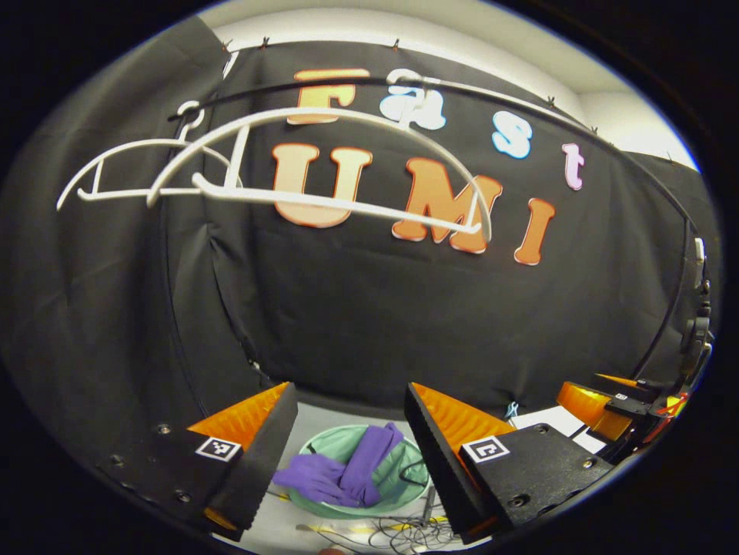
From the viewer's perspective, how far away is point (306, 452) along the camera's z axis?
51.8 cm

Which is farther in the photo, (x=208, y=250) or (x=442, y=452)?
(x=208, y=250)

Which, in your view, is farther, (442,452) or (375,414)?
(375,414)

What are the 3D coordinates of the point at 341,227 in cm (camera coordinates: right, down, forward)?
(-9.3, -19.0, 81.0)

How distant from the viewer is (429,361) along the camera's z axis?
104.9 centimetres

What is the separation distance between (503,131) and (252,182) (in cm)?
95.0

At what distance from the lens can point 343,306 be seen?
934 millimetres

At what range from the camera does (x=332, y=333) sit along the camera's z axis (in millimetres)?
988

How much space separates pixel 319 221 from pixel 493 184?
62.4cm

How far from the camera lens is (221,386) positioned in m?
0.824

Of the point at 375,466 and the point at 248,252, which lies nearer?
the point at 375,466

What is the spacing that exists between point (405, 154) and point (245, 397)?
1.397 meters

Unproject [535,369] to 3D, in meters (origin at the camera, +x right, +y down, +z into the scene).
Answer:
(0.940, 0.573, 1.058)

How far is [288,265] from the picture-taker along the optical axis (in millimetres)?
868

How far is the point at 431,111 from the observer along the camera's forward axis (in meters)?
0.631

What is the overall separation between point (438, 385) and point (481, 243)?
0.818 meters

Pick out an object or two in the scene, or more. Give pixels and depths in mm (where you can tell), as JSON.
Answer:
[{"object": "thin black rail", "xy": [476, 92]}, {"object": "round pale-green laundry hamper", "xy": [332, 445], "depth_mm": 606}]

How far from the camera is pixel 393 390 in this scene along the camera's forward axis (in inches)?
44.20
